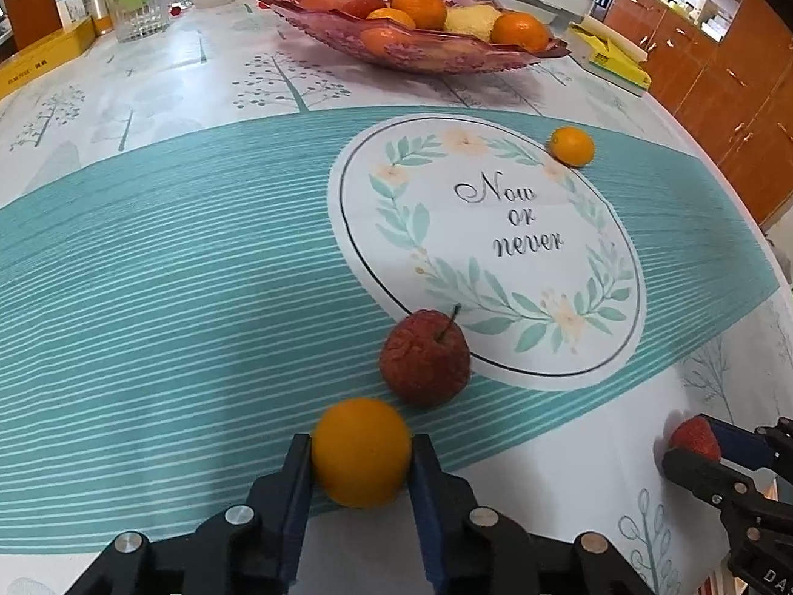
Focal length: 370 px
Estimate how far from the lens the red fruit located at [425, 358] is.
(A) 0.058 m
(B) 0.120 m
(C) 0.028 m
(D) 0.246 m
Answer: B
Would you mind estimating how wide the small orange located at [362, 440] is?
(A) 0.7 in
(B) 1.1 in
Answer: B
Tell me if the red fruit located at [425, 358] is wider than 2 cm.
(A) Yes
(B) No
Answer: A
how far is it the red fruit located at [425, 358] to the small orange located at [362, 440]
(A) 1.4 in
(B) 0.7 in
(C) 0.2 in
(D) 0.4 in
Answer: A
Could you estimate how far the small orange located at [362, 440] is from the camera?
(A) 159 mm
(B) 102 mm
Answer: B
